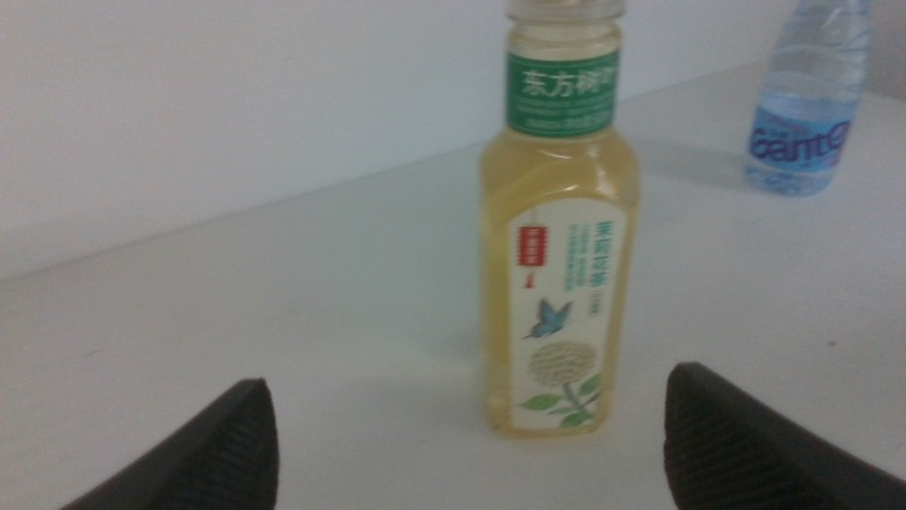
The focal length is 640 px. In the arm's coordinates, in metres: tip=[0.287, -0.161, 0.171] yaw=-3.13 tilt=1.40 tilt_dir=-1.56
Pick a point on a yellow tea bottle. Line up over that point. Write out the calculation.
Yellow tea bottle: at (558, 162)
Going straight down, the gripper lands: below the image
Gap right in the image: about 0.036 m
Gap up in the image: about 0.130 m
Image right, in the arm's axes = (cos(yaw), sin(yaw)) = (cos(-3.13), sin(-3.13)) = (-1.000, -0.012)
Image up, in the arm's axes = (-sin(yaw), cos(yaw)) = (0.012, -1.000)
Move = gap right * image right + gap up * image up = 0.036 * (-1.000, -0.012) + 0.130 * (0.012, -1.000) = (-0.034, -0.130) m
Target = tip + move = (0.287, -0.161) + (-0.034, -0.130) = (0.253, -0.291) m
Distance to move = sqrt((-0.034)^2 + (-0.130)^2) = 0.134 m
Already lined up (within 0.02 m)? 0.134 >= 0.02, so no
